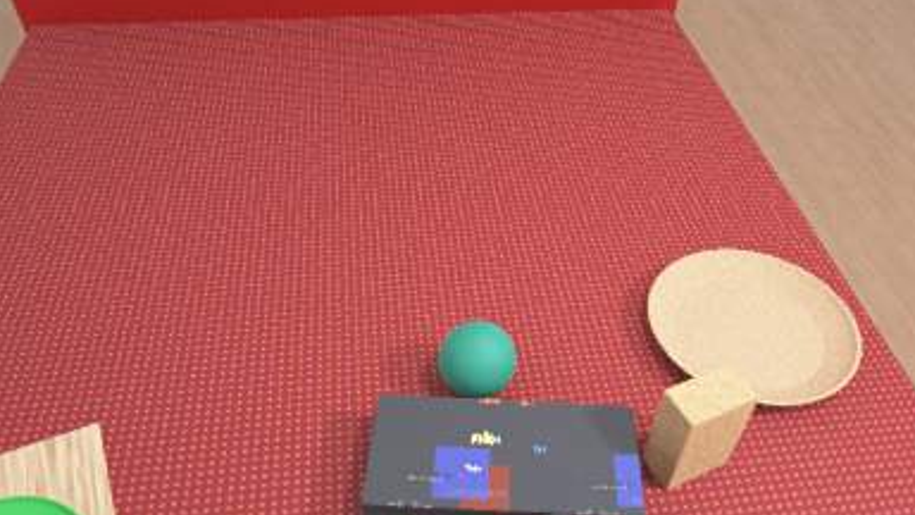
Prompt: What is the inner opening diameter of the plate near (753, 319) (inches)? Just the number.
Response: 7.5

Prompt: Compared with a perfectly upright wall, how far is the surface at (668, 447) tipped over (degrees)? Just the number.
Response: 0

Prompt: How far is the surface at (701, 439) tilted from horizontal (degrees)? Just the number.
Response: 90

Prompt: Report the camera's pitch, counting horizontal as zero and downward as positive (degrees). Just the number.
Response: 43

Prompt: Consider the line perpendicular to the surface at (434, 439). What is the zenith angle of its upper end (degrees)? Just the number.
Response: 0

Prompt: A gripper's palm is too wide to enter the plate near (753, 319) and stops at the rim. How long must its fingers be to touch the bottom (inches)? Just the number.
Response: 0.6

